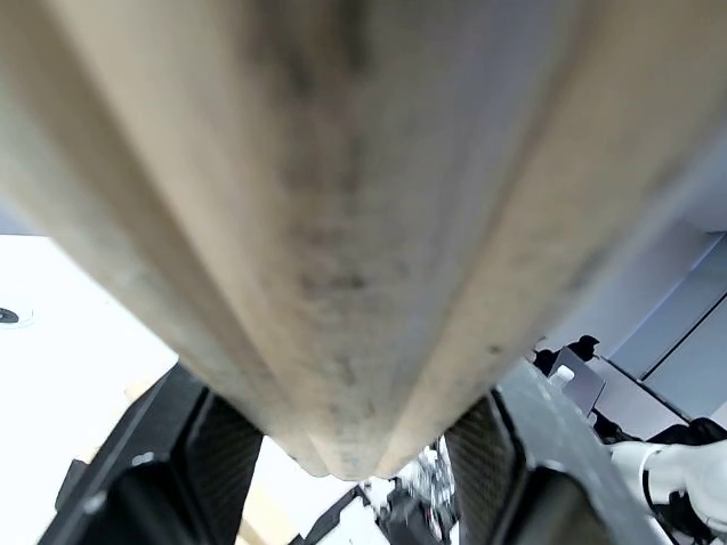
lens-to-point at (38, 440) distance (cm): 26.5
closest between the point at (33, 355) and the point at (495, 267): point at (495, 267)
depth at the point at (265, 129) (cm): 3.2
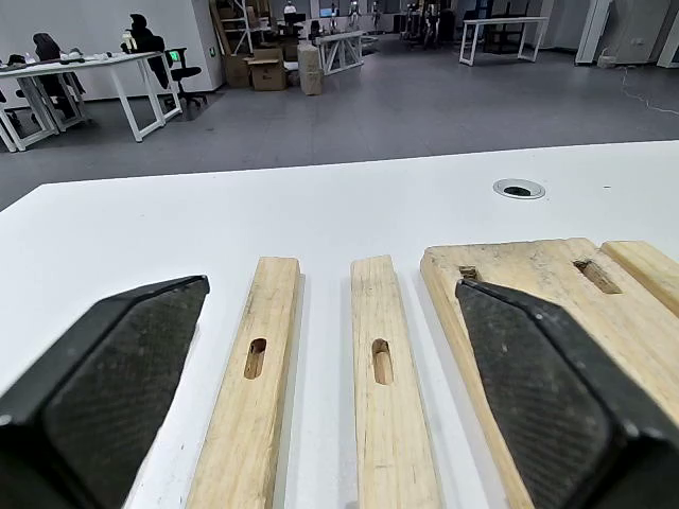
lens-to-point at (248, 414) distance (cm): 16.6
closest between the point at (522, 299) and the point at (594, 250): point at (522, 299)
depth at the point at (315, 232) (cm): 34.8
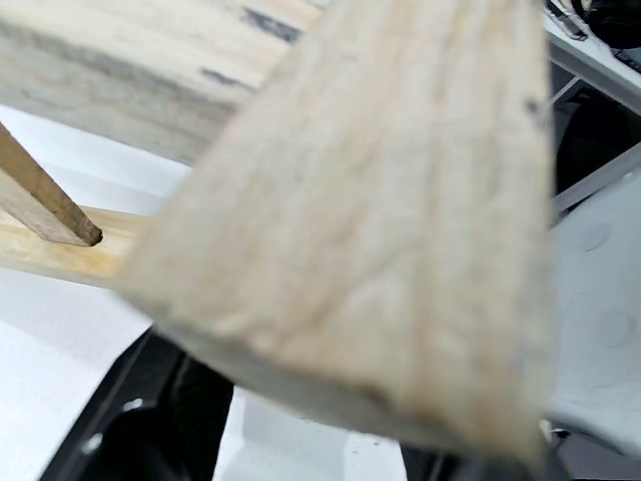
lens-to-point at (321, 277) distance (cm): 5.1
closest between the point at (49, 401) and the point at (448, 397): point at (448, 397)
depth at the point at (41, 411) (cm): 15.1
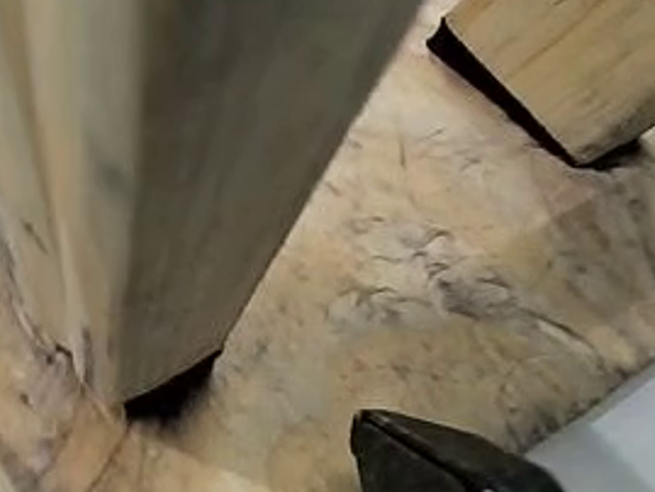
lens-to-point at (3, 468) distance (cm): 9.7
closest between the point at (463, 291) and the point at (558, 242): point at (463, 291)
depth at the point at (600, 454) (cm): 14.5
